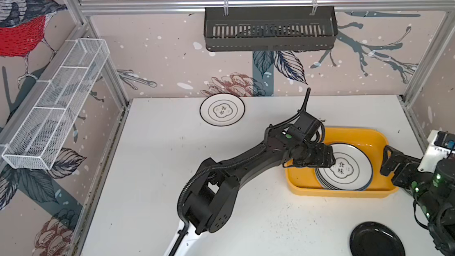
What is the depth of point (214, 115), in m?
1.169
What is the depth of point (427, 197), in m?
0.565
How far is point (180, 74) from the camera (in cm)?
117.1
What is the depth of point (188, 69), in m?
1.164
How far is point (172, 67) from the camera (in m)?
1.161
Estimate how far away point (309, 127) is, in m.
0.779
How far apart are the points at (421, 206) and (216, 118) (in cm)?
77.2
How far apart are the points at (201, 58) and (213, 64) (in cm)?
4.9
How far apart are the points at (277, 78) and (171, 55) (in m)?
0.419
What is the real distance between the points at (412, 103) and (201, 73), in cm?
88.6
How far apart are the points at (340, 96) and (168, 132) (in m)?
0.714
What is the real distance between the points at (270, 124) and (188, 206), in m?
0.295
